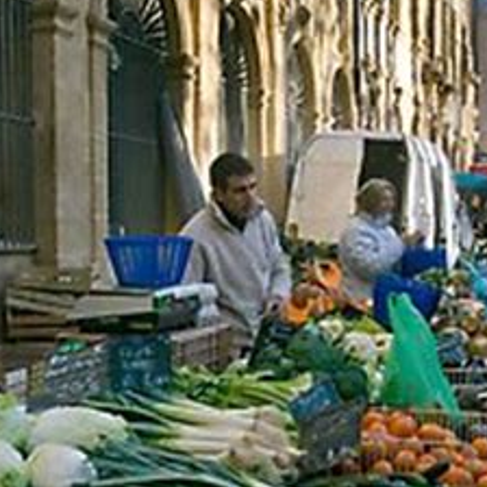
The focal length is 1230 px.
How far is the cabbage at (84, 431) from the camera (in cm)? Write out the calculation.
Endpoints: (30, 423), (128, 431)
Real span ≈ 28.6 cm
Apparent span = sqrt((128 - 30)^2 + (431 - 423)^2) = 98 px
Depth = focal length * real span / apparent span = 1230 * 28.6 / 98 = 359.0 cm
